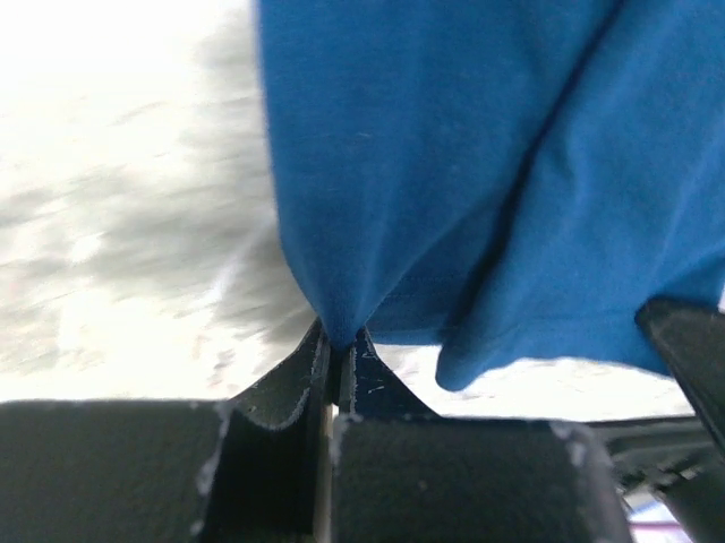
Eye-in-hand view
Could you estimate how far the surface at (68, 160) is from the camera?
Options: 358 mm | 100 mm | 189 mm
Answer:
100 mm
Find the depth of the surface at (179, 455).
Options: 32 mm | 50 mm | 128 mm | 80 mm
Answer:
32 mm
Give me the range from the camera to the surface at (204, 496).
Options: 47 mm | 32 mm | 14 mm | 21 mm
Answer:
32 mm
